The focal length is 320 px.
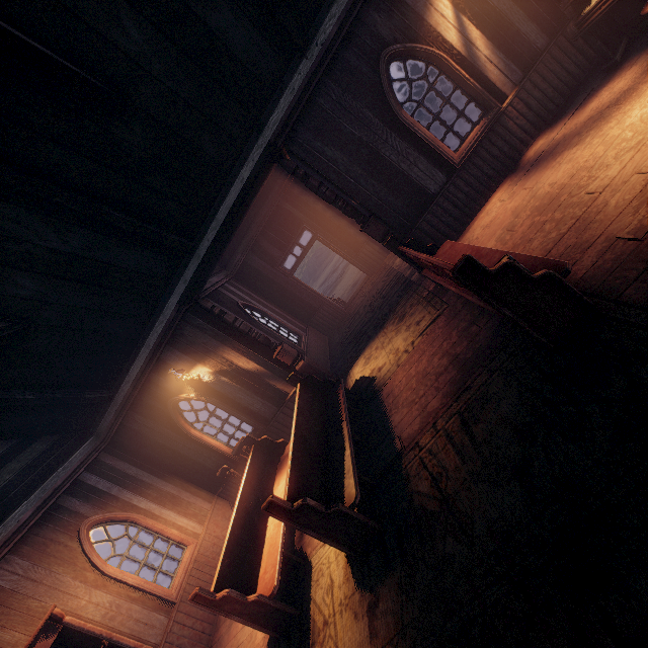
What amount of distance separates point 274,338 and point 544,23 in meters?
7.95

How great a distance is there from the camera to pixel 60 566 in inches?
217

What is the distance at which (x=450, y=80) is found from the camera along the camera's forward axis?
5.66 metres

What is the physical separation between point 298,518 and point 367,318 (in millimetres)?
5619

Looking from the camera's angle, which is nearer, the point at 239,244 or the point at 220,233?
the point at 220,233

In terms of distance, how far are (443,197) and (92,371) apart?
26.2 feet

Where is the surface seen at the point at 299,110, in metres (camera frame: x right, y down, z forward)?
(-0.43, -3.72, 5.66)

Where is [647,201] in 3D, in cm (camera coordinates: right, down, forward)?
(308, -116, 309)

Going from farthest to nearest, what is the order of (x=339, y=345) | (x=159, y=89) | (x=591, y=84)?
1. (x=339, y=345)
2. (x=591, y=84)
3. (x=159, y=89)

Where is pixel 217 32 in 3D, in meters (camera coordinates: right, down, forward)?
(-1.56, -4.25, 4.73)

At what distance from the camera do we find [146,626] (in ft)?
18.2

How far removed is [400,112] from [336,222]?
459cm

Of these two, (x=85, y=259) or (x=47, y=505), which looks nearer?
(x=85, y=259)

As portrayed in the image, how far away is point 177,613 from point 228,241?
7.12 meters

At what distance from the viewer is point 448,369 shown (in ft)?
14.2

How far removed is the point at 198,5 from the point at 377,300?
6430mm

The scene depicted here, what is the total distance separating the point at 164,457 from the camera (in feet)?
26.2

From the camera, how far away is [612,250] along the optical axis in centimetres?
312

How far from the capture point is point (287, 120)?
226 inches

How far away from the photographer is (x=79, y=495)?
655cm

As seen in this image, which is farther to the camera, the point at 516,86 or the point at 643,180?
the point at 516,86

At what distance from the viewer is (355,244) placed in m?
10.4

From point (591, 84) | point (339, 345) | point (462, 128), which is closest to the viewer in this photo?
point (591, 84)
